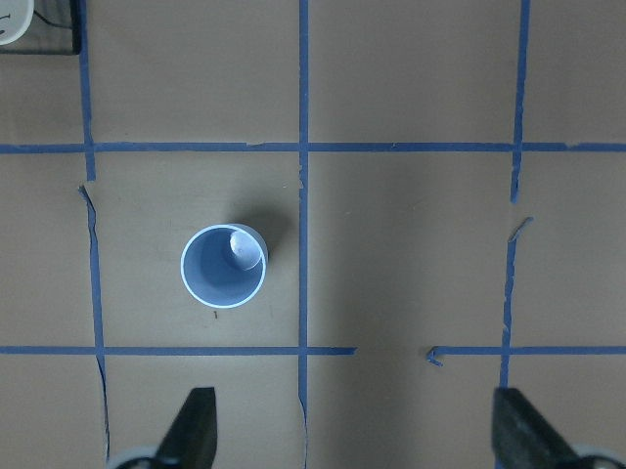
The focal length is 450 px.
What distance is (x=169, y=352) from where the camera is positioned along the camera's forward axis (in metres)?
0.536

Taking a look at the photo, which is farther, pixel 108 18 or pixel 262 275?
pixel 108 18

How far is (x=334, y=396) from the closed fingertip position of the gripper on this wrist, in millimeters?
405

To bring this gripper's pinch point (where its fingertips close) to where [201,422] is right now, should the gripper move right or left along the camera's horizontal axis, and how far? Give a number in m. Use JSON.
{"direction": "left", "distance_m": 0.045}

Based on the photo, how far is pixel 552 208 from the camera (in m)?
0.516

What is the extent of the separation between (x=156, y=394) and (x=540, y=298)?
18.40 inches

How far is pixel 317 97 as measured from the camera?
19.70 inches

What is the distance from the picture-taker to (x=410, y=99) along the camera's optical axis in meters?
0.501

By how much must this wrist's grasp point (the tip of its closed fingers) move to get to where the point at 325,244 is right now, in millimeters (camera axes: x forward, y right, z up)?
(361, -1, 48)

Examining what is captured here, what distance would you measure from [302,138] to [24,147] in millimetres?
310

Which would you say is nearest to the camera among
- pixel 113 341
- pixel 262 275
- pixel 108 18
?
pixel 262 275

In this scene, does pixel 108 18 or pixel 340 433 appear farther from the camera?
pixel 340 433

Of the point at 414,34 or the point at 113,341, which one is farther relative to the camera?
the point at 113,341

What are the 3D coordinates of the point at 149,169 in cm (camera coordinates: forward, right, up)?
(51.0, -18.7, 7.5)

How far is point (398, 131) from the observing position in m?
0.505

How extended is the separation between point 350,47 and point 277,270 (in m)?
0.261

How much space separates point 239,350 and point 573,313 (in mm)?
395

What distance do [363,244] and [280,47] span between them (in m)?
0.237

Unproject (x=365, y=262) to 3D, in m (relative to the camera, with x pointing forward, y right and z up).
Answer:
(0.523, 0.057, -0.030)

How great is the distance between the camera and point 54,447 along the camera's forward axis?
549 mm

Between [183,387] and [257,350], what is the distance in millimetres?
100

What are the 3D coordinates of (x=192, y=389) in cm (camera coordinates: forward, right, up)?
(54.1, -14.7, -18.3)

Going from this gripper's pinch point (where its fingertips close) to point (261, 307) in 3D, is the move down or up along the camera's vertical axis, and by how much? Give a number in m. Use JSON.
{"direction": "down", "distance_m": 0.026}

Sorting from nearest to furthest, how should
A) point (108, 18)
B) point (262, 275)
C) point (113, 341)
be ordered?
1. point (262, 275)
2. point (108, 18)
3. point (113, 341)

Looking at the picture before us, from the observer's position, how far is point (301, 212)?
51.6cm

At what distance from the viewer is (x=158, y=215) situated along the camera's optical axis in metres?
0.516

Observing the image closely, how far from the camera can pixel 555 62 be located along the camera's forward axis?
49.7 cm
